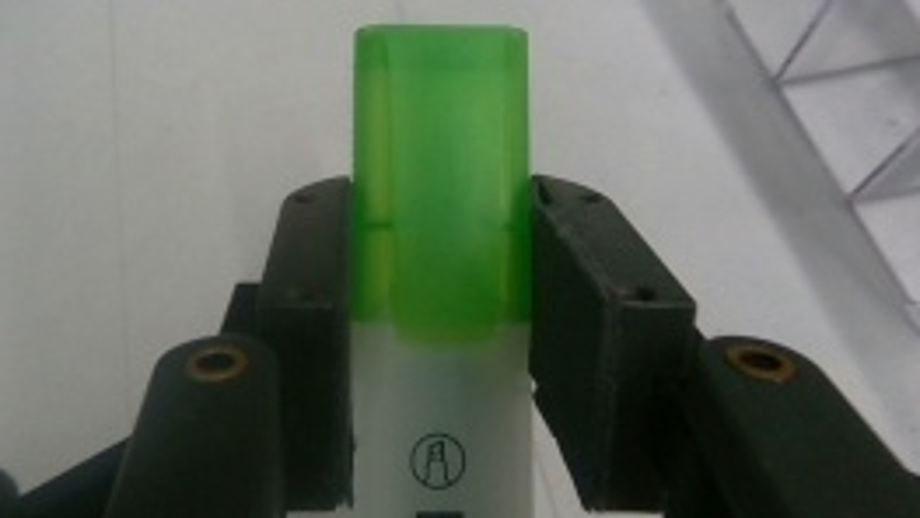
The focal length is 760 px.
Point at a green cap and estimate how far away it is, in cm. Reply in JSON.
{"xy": [439, 75], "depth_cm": 9.1}
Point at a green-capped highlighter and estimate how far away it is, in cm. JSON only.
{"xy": [442, 498], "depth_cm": 8.4}
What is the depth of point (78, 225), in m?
0.206
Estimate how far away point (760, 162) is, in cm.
21.2
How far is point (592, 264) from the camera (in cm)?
7.8
